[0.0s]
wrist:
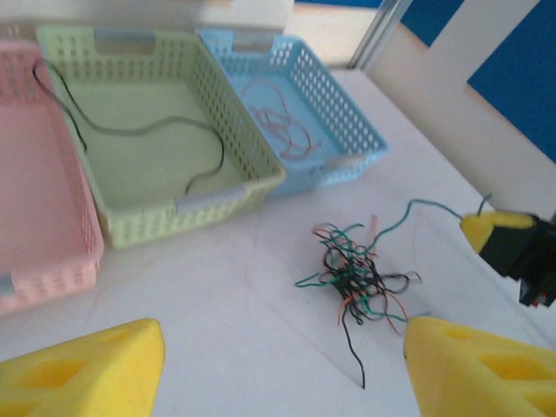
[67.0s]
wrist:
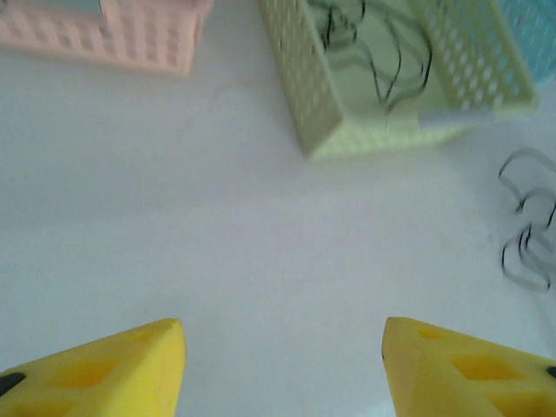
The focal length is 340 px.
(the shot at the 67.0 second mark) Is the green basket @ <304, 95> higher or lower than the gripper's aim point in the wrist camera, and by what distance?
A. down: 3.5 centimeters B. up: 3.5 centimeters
B
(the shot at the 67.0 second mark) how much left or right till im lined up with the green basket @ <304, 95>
right: 1.8 centimeters
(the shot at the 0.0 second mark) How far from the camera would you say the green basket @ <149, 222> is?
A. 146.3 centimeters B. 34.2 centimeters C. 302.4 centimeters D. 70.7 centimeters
B
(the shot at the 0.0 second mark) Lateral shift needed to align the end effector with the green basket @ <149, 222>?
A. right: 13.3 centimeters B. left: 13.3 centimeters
B
